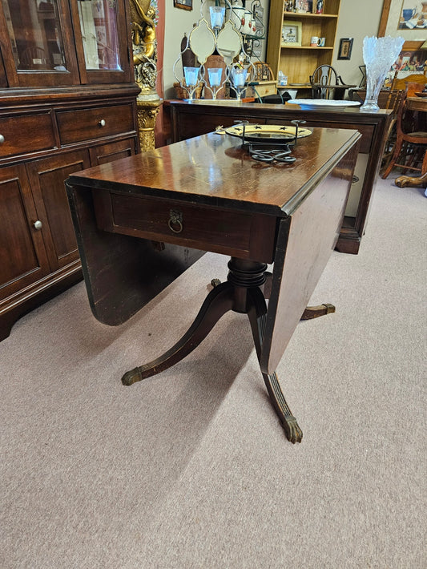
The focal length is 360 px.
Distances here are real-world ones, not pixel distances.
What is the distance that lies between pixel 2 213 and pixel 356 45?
5.58 meters

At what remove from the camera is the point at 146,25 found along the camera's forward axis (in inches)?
77.7

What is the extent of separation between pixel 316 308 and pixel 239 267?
596mm

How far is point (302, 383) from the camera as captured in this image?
4.27ft

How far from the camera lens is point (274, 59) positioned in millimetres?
4422

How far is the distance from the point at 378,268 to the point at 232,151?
136 centimetres

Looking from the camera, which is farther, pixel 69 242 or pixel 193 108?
pixel 193 108

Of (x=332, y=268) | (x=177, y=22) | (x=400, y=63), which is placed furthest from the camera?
(x=400, y=63)

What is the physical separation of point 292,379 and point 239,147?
85 cm

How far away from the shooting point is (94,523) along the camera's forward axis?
2.88 ft

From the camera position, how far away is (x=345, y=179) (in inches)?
55.2

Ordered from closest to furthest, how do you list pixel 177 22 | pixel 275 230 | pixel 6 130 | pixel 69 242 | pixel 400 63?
pixel 275 230, pixel 6 130, pixel 69 242, pixel 177 22, pixel 400 63

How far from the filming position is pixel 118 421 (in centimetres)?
115

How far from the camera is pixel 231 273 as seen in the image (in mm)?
1233

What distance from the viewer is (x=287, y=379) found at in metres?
1.32

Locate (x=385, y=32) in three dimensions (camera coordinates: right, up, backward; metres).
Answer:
(2.37, 3.46, -4.91)

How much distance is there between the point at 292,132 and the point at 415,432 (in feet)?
3.58

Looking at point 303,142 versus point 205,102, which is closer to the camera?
point 303,142

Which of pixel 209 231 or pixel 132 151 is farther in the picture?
pixel 132 151

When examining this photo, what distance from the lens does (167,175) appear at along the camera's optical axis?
35.5 inches

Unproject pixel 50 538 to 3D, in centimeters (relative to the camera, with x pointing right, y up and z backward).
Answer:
(-39, -60, -85)

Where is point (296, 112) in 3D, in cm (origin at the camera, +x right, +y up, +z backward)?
(47, 98, -203)

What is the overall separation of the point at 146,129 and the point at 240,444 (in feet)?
6.30
